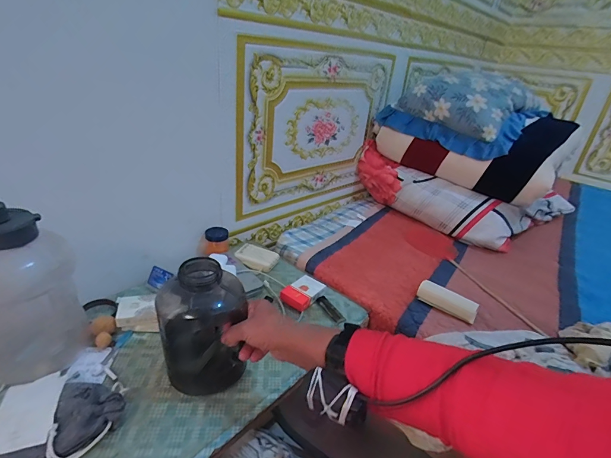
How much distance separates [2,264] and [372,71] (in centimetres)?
107.5

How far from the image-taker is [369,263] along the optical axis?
907mm

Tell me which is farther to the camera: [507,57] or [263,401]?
[507,57]

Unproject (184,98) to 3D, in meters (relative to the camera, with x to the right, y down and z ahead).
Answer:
(-0.260, -0.280, 0.743)

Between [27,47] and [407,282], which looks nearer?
[27,47]

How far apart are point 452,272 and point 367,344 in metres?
0.634

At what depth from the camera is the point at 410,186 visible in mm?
1160

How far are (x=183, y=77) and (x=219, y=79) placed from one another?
0.074 m

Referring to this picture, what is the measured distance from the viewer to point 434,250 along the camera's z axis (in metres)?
1.021

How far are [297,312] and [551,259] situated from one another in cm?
84.5

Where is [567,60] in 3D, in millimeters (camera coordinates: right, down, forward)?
(1307, -838, 1725)

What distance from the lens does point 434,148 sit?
42.98 inches

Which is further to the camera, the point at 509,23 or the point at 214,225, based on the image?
the point at 509,23

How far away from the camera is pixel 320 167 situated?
3.643ft

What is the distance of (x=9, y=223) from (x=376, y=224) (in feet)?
2.990

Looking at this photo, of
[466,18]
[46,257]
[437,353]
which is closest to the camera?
[437,353]

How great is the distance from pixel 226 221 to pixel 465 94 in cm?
81.8

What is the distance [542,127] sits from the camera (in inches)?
44.81

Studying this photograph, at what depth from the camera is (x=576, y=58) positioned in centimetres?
170.9

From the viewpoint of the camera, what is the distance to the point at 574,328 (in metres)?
0.684

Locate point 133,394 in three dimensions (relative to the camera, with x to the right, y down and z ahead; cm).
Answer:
(-25.6, 24.7, 51.7)

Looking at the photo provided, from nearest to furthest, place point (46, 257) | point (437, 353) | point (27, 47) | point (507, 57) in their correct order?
point (437, 353) < point (46, 257) < point (27, 47) < point (507, 57)

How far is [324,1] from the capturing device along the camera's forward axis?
873 millimetres
